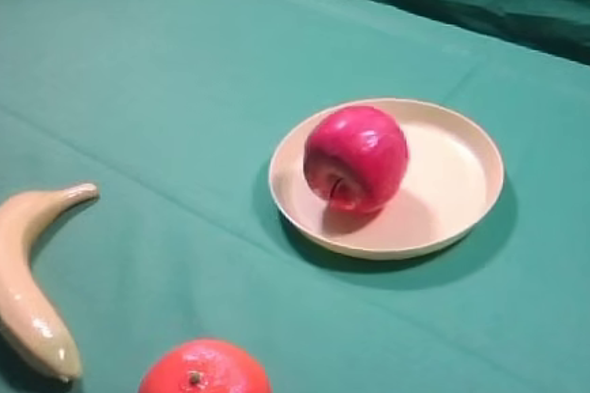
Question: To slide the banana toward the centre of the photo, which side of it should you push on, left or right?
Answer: Left

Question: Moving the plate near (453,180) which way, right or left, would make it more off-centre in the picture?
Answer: Right

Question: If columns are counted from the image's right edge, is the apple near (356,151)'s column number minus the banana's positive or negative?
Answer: Negative

